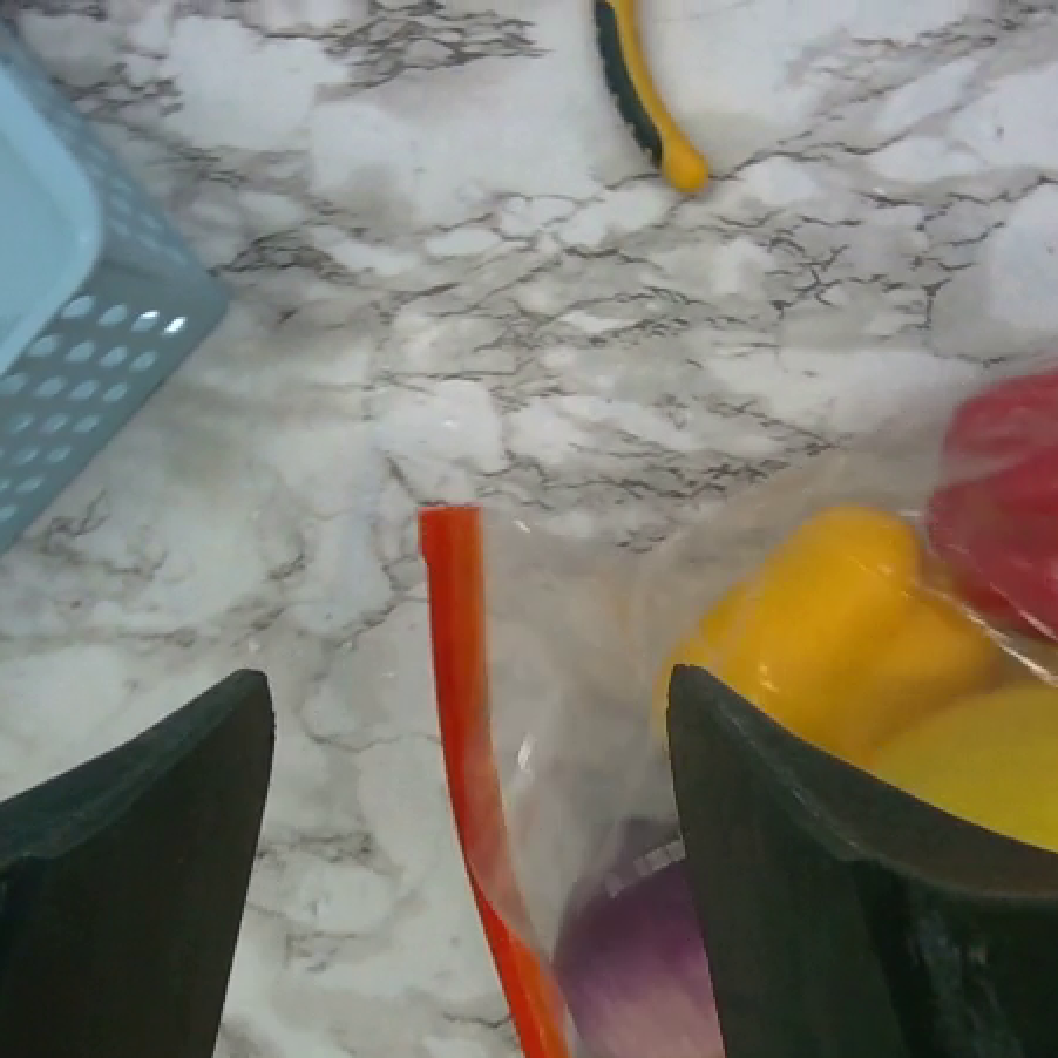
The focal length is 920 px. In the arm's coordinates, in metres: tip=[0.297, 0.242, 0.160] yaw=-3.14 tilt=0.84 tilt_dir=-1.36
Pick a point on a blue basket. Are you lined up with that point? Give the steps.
Blue basket: at (97, 303)
Going straight down, the gripper lands at: (596, 605)
Offset right in the picture ≈ -0.123 m
Offset up in the picture ≈ 0.086 m
Picture right, in the arm's axes = (cos(yaw), sin(yaw)) = (cos(-3.14), sin(-3.14)) = (-1.000, -0.002)
Picture up, in the arm's axes = (-sin(yaw), cos(yaw)) = (0.002, -1.000)
Move = offset right * picture right + offset up * picture up = -0.123 * (-1.000, -0.002) + 0.086 * (0.002, -1.000) = (0.123, -0.086) m
Target = tip + move = (0.297, 0.242) + (0.123, -0.086) = (0.420, 0.156) m
Distance to move = sqrt(0.123^2 + (-0.086)^2) = 0.150 m
Lined up (within 0.02 m)? 0.150 >= 0.02, so no
